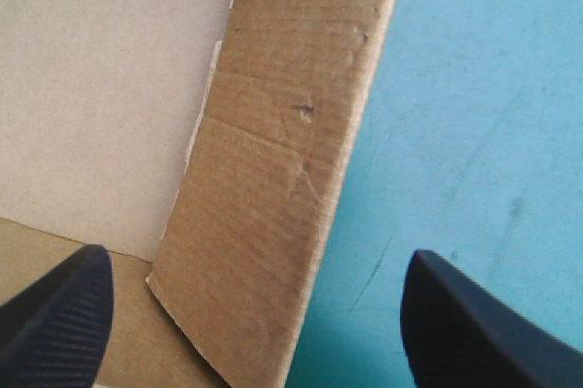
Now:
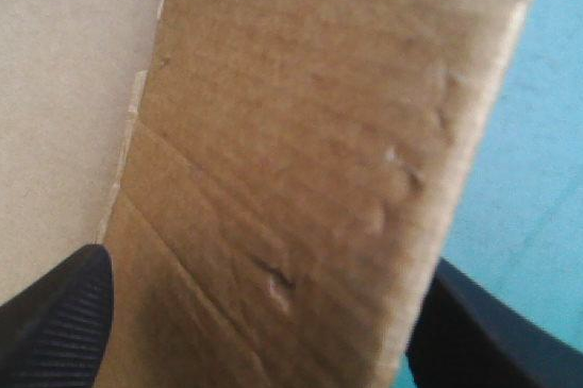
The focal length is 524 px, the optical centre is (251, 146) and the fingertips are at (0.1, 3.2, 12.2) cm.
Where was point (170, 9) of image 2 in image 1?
[238, 0]
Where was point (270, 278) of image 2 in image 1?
[301, 111]
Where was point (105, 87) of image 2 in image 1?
[187, 60]
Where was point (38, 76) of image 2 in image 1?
[145, 53]
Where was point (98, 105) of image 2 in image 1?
[182, 71]
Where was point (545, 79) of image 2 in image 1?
[473, 51]
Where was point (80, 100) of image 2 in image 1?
[171, 68]
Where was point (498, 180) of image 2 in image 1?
[448, 120]
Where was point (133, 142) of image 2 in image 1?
[213, 84]
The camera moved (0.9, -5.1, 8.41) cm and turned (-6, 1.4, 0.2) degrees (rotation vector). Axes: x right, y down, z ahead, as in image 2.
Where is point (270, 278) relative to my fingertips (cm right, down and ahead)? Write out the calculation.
Same point in image 1: (301, 111)
Lens distortion: small
Corrected for the turn = (301, 111) rotated by (6, -1.4, -0.2) degrees = (288, 55)
Disparity in y = 55 - 278 = -223 px
Pixels from centre = 55 - 146 = -91 px
Depth = (focal length * move down - pixels from centre * move ahead) / disparity = (524 * (-5.1) - (-91) * 8.41) / (-223) = (-2672.4 - (-765.31)) / (-223) = -1907.09 / (-223) = 8.6 cm
Right of the camera = (x - centre x) * depth / focal length = (270 - 251) * 8.6 / 524 = 0.3 cm
Down from the camera = (y - centre y) * depth / focal length = (278 - 146) * 8.6 / 524 = 2.2 cm
Offset = (right, down, depth) - fingertips = (0.3, 2.2, 8.6) - (0.1, 3.2, 12.2) = (0.2, -1.0, -3.6) cm
If I closed now, would that point be between the fingertips? no
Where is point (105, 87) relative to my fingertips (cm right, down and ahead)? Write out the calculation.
Same point in image 1: (187, 60)
Lens distortion: small
Corrected for the turn = (187, 60) rotated by (6, -1.4, -0.2) degrees = (172, 2)
Disparity in y = 2 - 87 = -85 px
Pixels from centre = 2 - 146 = -144 px
Depth = (focal length * move down - pixels from centre * move ahead) / disparity = (524 * (-5.1) - (-144) * 8.41) / (-85) = (-2672.4 - (-1211.04)) / (-85) = -1461.36 / (-85) = 17.2 cm
Right of the camera = (x - centre x) * depth / focal length = (105 - 251) * 17.2 / 524 = -4.8 cm
Down from the camera = (y - centre y) * depth / focal length = (87 - 146) * 17.2 / 524 = -1.9 cm
Offset = (right, down, depth) - fingertips = (-4.8, -1.9, 17.2) - (0.1, 3.2, 12.2) = (-4.9, -5.1, 5.0) cm
If I closed now, would that point be between the fingertips? no
